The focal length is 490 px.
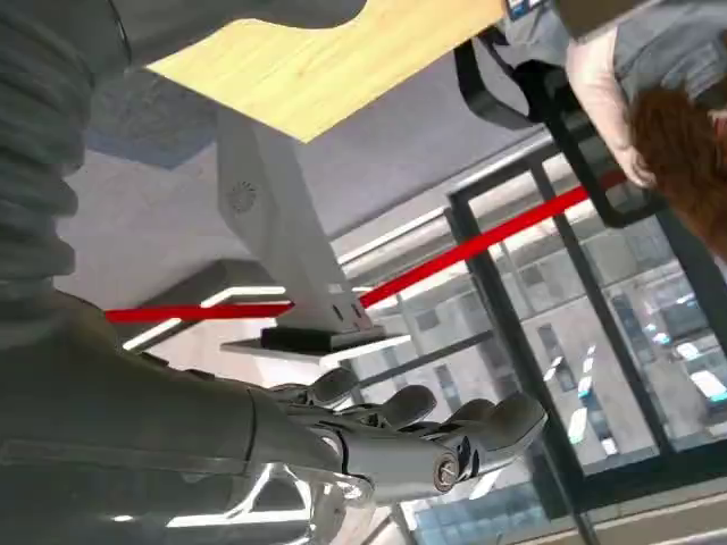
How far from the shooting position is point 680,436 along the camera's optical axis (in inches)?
108.42

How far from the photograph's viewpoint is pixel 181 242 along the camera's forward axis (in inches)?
110.15

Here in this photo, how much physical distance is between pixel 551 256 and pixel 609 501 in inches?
62.81

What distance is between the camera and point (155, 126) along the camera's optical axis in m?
1.816

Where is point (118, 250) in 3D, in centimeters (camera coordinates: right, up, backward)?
(-125.4, 11.4, -264.0)

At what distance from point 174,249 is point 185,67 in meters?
2.481

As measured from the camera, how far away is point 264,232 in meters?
1.377

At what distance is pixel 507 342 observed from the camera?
3.274 m

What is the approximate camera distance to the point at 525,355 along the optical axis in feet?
10.678

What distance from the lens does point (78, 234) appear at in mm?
2345

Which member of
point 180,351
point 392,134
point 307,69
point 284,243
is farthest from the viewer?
point 180,351

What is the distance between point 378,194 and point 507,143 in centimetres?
90.3

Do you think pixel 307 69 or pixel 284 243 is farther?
pixel 284 243

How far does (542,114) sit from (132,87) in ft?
4.118

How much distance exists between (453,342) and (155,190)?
2345 millimetres

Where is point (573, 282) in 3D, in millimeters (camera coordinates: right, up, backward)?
(1415, -64, -3199)

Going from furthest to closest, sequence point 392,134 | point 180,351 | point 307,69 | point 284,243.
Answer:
1. point 180,351
2. point 392,134
3. point 284,243
4. point 307,69

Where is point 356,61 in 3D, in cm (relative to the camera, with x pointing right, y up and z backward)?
(-0.8, 26.5, -62.0)

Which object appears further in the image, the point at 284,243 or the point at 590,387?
the point at 590,387

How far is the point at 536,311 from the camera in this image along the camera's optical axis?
330.7cm

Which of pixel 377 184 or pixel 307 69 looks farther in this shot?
pixel 377 184

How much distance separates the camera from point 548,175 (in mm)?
3345

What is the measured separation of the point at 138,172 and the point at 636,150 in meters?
1.819
